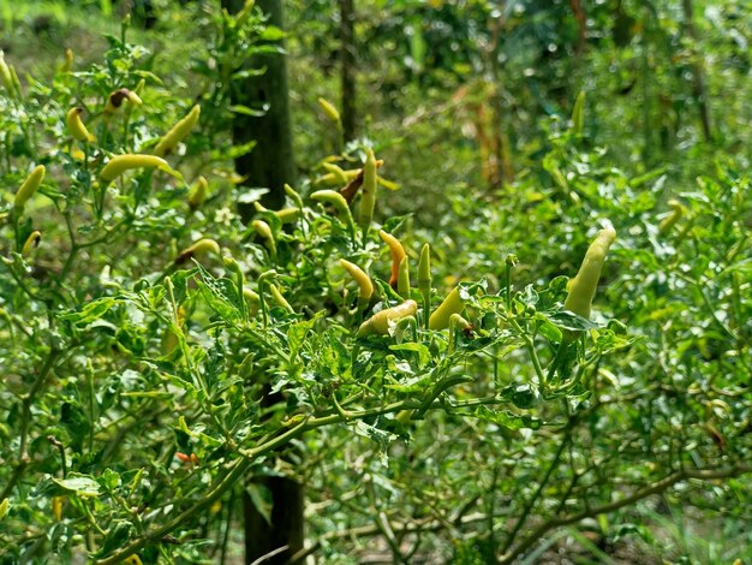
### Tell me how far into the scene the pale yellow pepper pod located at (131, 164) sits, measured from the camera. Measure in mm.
915 mm.

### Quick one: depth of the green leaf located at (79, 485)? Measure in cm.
80.6 cm.

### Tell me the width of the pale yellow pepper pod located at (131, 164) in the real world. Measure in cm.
1.0 cm.

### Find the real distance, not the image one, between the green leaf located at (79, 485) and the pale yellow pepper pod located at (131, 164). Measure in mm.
221 mm.

